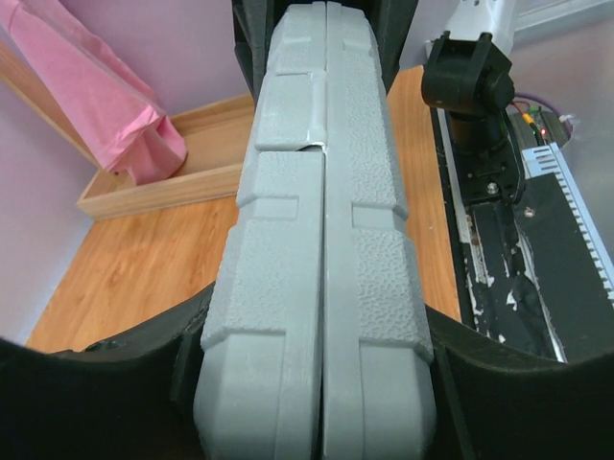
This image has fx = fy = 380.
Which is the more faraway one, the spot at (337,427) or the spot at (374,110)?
The spot at (374,110).

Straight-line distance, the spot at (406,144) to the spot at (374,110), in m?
0.473 m.

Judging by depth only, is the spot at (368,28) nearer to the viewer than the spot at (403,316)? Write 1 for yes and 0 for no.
0

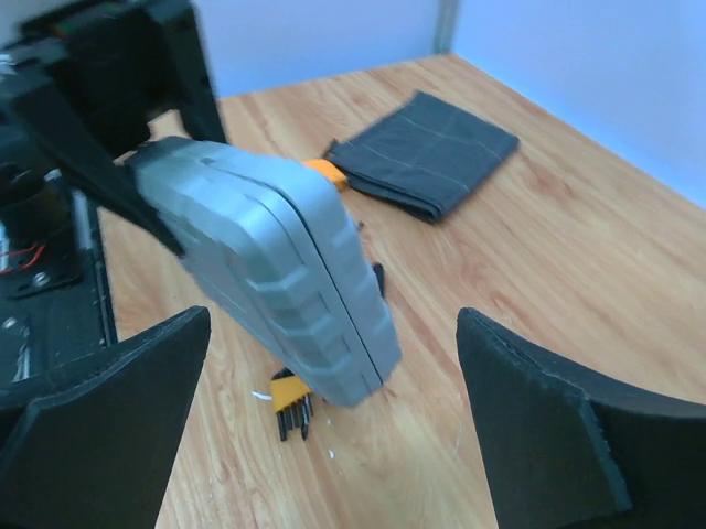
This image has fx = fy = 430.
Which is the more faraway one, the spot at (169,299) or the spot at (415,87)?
The spot at (415,87).

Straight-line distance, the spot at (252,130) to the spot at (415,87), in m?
0.313 m.

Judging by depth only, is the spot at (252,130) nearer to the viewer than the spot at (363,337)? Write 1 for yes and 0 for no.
0

